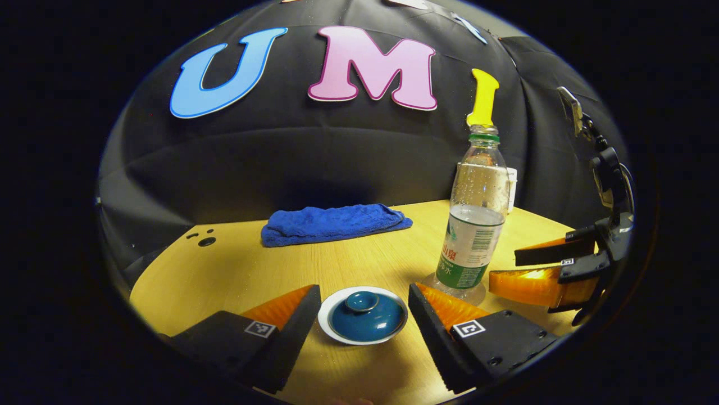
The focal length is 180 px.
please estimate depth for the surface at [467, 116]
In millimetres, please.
around 426 mm
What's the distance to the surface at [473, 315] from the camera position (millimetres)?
around 74 mm
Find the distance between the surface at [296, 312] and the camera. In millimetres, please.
around 92 mm
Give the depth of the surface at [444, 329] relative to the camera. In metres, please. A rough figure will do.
around 0.07 m
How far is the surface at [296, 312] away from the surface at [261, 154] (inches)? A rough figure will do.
around 15 in
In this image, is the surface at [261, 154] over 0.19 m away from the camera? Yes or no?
yes
